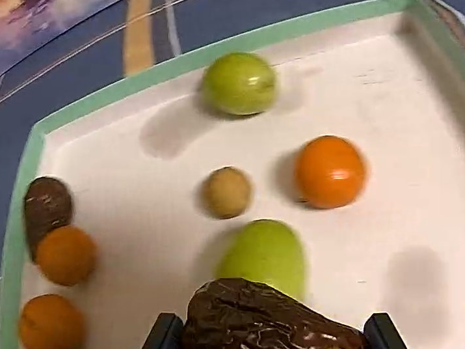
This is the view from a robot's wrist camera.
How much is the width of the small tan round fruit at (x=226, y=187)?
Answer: 2.5 cm
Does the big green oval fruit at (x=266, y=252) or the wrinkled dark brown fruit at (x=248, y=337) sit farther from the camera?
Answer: the big green oval fruit
